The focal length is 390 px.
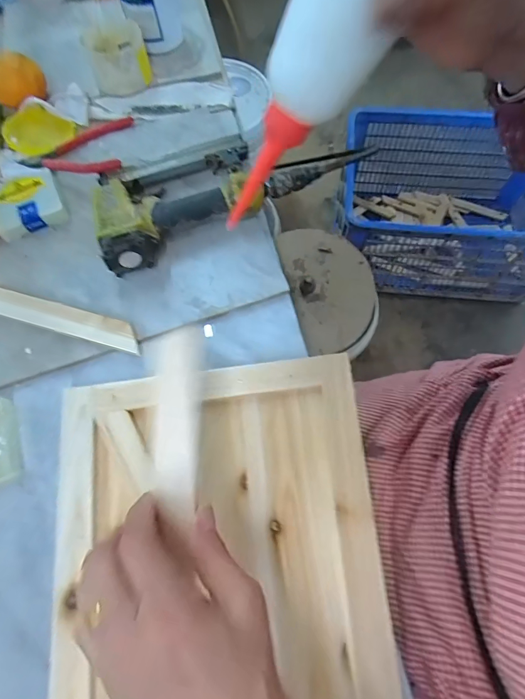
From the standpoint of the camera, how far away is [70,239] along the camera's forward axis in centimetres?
43.0

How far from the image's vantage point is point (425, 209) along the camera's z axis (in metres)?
1.23

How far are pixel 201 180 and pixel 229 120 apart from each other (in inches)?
4.41

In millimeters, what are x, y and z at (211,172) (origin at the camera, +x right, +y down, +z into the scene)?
(-60, -210, 445)

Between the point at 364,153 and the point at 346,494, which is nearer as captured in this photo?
the point at 346,494

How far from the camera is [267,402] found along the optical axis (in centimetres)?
35.0

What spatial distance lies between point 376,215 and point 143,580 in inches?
49.80

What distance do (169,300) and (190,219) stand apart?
87mm

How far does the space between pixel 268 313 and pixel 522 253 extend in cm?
86.0

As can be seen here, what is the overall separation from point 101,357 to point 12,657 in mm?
235

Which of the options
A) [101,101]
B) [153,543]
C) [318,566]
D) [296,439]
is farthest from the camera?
[101,101]

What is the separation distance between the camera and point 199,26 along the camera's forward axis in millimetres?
548

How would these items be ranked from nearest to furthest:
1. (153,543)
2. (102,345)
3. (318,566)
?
(153,543) < (318,566) < (102,345)

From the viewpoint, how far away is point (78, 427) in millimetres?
344

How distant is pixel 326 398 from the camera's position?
0.34 metres

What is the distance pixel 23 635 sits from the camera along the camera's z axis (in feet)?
1.01

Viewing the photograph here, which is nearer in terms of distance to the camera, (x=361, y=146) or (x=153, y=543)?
(x=153, y=543)

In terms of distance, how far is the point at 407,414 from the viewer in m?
0.38

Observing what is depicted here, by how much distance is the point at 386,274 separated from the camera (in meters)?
1.12

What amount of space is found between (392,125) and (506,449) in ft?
3.68

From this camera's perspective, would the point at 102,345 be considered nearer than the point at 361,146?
Yes

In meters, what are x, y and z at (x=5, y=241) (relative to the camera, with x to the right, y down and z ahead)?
(-0.283, -0.120, 0.423)

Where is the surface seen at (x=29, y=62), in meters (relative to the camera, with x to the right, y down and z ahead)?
(-0.293, -0.362, 0.470)
